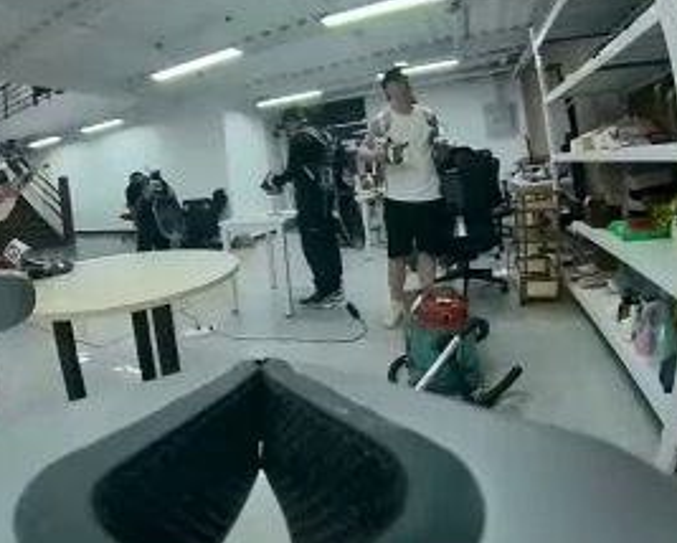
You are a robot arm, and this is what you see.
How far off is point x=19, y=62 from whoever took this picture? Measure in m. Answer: 2.88 m
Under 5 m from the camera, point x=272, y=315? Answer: yes
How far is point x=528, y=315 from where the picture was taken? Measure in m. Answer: 2.49 m
